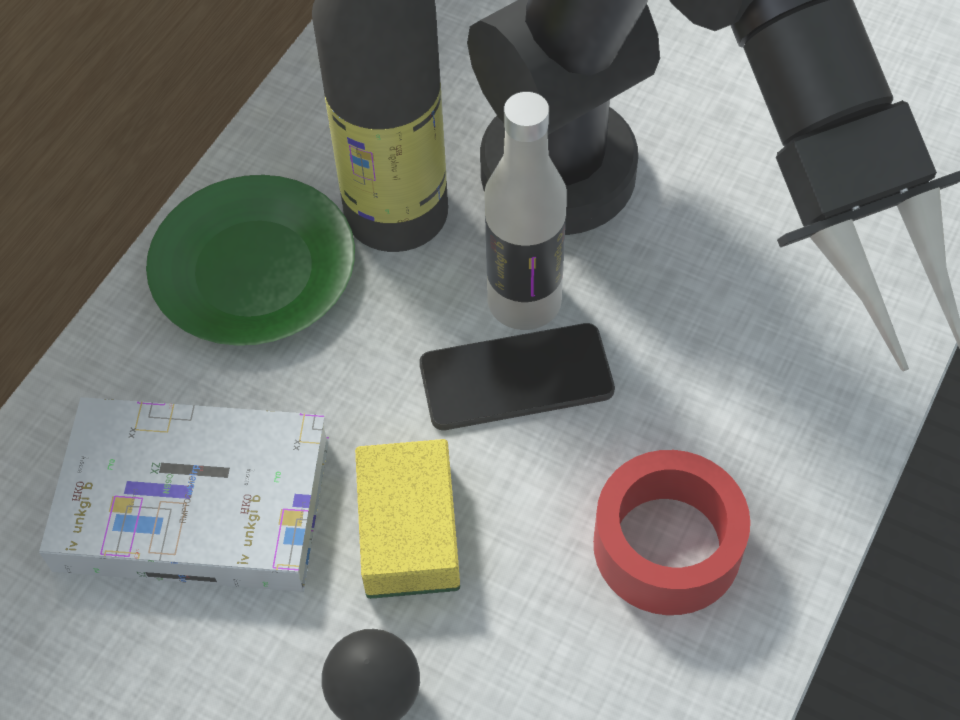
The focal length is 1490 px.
[request] Which one is more distant from the lens: the phone located at (516,376) or the ball located at (370,676)? Answer in a sentence.
[reply] The more distant is the phone.
[request] As seen in the photo, which lies farther from the camera: the bottle located at (525,221) or the point at (278,82)? Answer in a sentence.
[reply] The point at (278,82) is further.
[request] What's the camera depth reading for the book located at (187,494), in centimeters? Tell me briefly.
[reply] Around 108.3 centimeters.
[request] The point at (273,354) — depth, in centimeters? Tell me briefly.
[reply] Looks like 118.5 centimeters.
